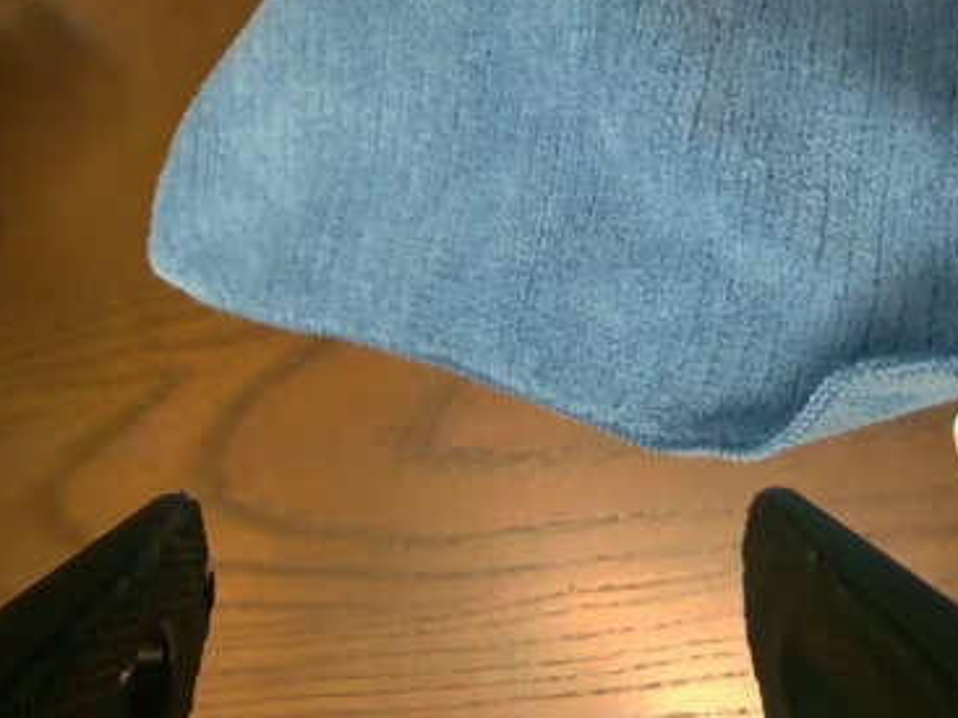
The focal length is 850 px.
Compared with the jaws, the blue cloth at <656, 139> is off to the right.
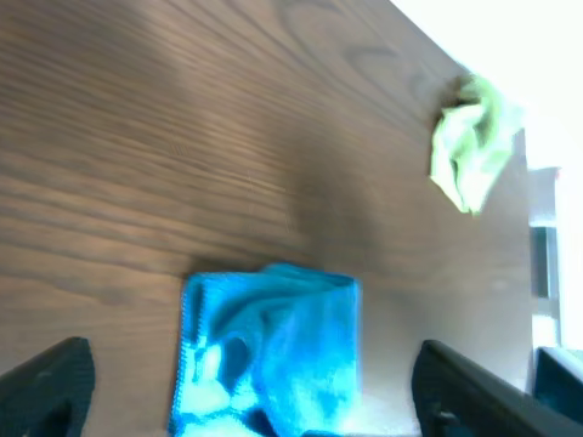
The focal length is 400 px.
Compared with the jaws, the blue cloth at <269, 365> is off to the right.
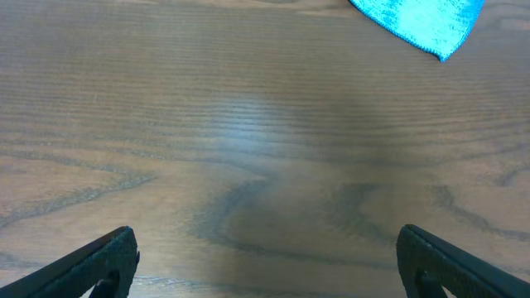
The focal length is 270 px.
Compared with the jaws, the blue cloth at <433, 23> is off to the right.
